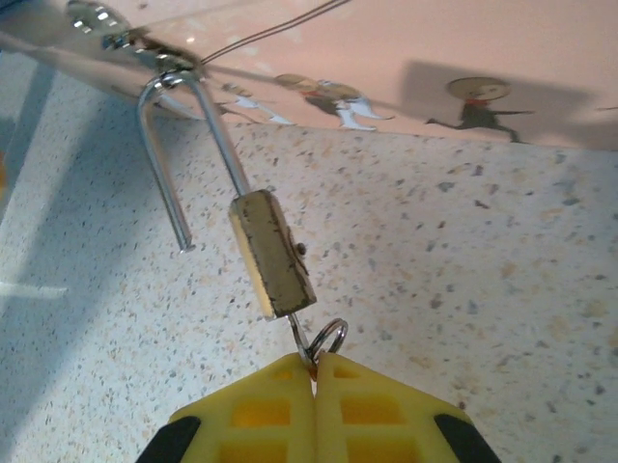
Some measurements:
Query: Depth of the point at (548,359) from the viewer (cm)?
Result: 9.0cm.
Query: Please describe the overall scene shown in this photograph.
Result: A gripper with two yellow fingers reaches towards a small brass-coloured padlock whose long metal shackle is open. Near the top is a pink surface decorated with small cartoon figures and fitted with metal hardware. The background is a pale speckled surface crossed by shadows.
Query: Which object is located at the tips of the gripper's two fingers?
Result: A small metal ring attached to the lower end of the padlock is at the tips of the fingers.
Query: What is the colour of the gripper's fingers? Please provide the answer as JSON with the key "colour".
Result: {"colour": "yellow"}
